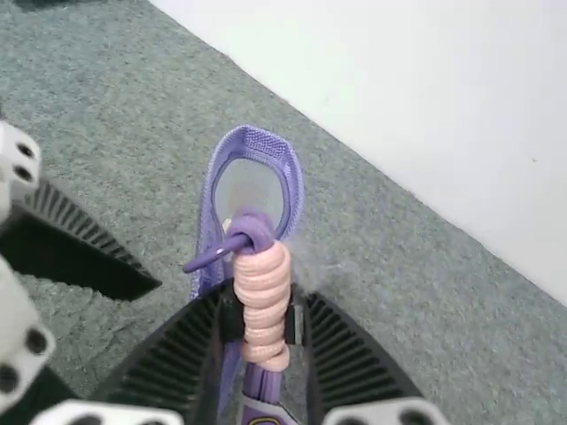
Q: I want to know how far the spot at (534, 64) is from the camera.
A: Approx. 39.1 cm
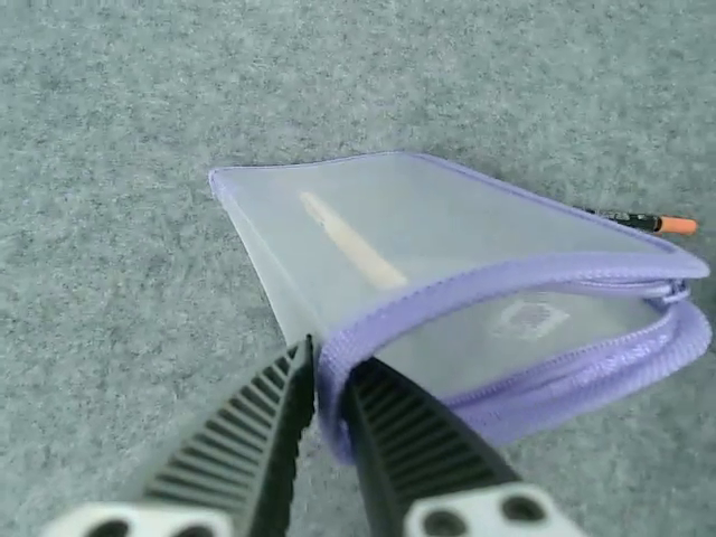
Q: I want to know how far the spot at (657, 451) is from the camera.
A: Approx. 30.7 cm
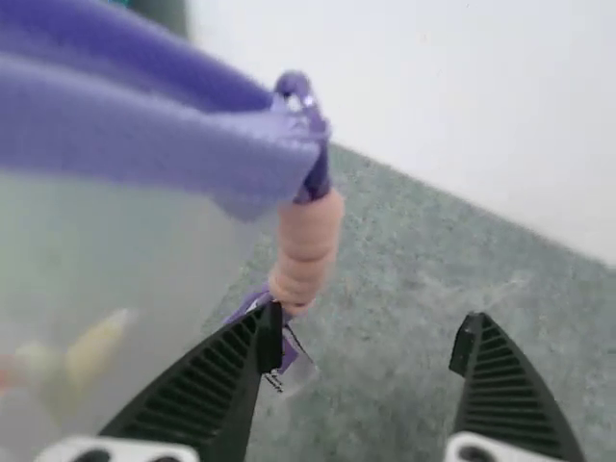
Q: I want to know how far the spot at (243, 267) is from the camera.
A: Approx. 34.7 cm
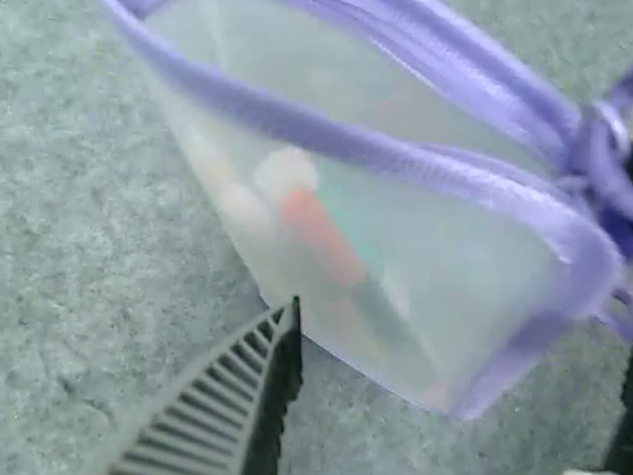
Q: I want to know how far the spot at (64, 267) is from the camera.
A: Approx. 30.1 cm
